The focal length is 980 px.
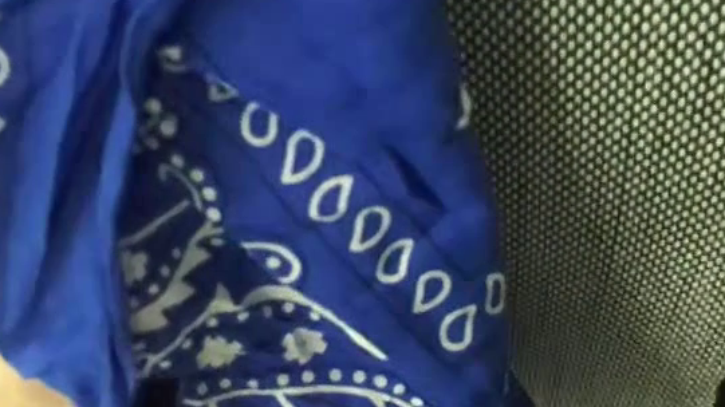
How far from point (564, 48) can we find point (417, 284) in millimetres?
52

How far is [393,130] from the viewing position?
171 millimetres

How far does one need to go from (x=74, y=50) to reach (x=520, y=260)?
0.399 feet

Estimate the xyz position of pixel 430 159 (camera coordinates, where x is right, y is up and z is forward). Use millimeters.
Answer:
(12, 7, 175)

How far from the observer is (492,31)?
19.1 centimetres

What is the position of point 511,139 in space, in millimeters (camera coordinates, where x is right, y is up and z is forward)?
(30, 13, 208)

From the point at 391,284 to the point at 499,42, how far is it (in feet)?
0.17

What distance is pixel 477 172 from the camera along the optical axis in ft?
0.59

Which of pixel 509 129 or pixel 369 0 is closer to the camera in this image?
pixel 369 0

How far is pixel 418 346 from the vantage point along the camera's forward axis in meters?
0.20

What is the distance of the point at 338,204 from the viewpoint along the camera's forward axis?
17.5 cm

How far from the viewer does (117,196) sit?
0.533ft

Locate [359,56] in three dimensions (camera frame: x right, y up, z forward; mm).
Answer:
(-1, 24, 162)

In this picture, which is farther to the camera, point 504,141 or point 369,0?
point 504,141

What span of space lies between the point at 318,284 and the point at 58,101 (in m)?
0.06

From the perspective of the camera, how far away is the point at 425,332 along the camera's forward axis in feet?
0.64

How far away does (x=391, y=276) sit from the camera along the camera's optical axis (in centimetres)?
18.5

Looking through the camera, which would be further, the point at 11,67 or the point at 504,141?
the point at 504,141

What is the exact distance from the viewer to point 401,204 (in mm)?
179

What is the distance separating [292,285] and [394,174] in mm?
30

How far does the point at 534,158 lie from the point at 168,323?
0.08 m
